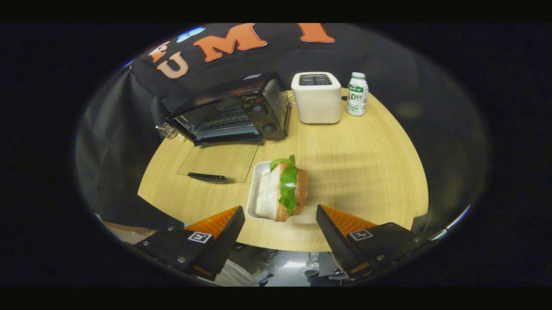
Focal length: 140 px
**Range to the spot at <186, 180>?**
Approximately 38.0 cm

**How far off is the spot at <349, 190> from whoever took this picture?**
Approximately 25.2 cm

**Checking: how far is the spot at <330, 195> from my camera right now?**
Approximately 25.6 cm

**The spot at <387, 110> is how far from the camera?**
Approximately 36.8 cm

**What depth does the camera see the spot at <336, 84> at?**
Approximately 27.2 cm

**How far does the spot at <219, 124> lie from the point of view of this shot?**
Approximately 45.3 cm

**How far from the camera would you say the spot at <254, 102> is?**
Approximately 26.5 cm

